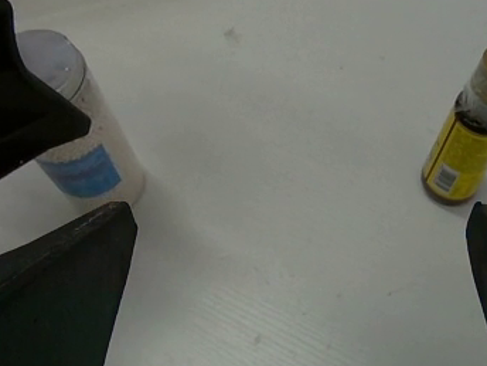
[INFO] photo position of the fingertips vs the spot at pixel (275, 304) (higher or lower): higher
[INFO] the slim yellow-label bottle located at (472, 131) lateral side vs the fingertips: right
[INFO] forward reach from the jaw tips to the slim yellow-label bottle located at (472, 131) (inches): 5.8
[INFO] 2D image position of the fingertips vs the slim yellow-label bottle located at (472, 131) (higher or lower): lower
